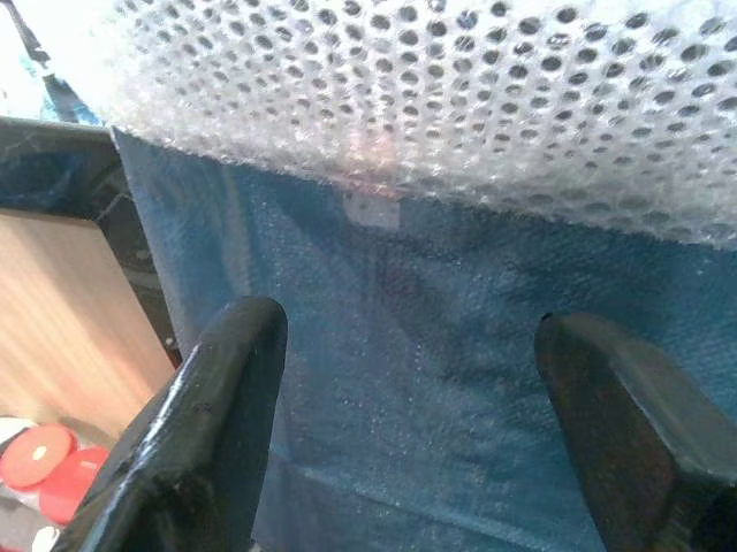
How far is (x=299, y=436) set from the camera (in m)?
0.288

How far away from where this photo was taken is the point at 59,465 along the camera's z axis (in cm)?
78.6

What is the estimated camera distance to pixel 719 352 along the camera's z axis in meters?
0.178

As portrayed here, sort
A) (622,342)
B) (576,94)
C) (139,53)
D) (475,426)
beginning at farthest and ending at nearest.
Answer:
(475,426) > (139,53) > (576,94) > (622,342)

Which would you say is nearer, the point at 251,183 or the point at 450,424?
the point at 251,183

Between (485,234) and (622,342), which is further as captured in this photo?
(485,234)

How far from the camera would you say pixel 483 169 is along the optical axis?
14.2 centimetres

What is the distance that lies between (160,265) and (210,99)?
136 millimetres

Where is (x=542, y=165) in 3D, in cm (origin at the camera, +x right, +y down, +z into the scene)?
(4.9, -3.1, 13.5)

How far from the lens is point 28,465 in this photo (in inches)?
30.65

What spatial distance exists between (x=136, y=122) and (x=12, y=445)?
87.9 cm

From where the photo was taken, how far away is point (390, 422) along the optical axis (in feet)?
0.831

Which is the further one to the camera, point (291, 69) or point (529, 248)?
point (529, 248)

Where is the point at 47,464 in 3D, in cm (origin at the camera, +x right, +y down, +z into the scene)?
(-54.8, 32.3, 78.3)

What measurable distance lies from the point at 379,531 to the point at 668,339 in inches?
9.20

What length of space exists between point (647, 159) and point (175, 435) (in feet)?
0.426

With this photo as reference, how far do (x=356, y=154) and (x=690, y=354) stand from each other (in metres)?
0.151

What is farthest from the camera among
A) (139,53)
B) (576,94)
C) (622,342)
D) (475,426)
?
(475,426)

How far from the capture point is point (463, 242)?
175 millimetres

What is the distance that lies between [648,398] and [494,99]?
0.088 m

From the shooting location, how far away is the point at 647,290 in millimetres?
166

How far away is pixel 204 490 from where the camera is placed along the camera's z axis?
0.056 m

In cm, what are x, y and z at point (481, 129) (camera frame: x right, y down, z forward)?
(3.1, -4.1, 13.2)
